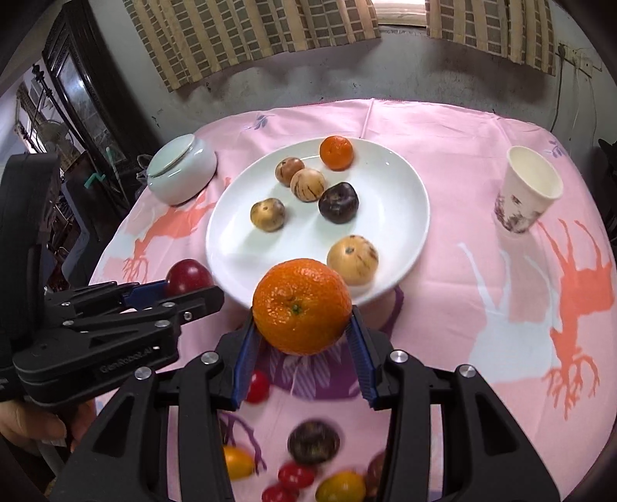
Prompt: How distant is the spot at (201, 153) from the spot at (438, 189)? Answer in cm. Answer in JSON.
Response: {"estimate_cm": 36.5}

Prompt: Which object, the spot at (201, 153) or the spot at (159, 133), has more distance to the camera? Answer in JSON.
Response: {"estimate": "spot at (159, 133)"}

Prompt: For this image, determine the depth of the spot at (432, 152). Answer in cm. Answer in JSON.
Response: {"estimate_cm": 27.6}

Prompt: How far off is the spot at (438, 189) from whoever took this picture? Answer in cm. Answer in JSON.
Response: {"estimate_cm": 25.0}

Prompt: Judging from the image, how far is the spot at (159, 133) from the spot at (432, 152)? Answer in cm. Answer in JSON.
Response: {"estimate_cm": 147.9}

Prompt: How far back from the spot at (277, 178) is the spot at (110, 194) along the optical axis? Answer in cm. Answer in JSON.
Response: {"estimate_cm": 96.3}

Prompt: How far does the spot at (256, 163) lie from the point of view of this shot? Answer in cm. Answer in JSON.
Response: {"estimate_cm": 32.1}

